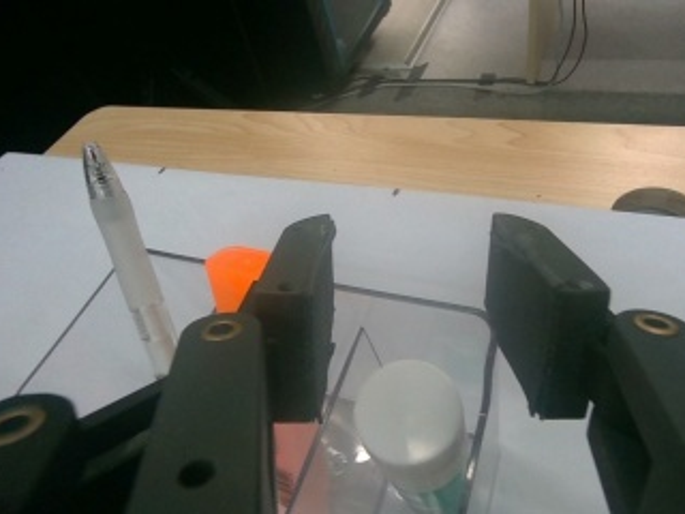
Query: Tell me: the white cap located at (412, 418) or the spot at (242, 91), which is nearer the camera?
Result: The white cap located at (412, 418), by the look of it.
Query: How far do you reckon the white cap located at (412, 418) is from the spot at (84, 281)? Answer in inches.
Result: Straight line: 11.4 inches.
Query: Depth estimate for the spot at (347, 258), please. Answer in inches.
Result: The camera is 10.8 inches from the spot at (347, 258).
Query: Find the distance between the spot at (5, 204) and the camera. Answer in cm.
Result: I'd estimate 41.4 centimeters.
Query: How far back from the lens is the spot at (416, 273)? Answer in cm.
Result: The spot at (416, 273) sits about 25.4 centimeters away.
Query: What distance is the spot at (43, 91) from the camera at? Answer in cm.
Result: Estimated at 114.6 centimeters.
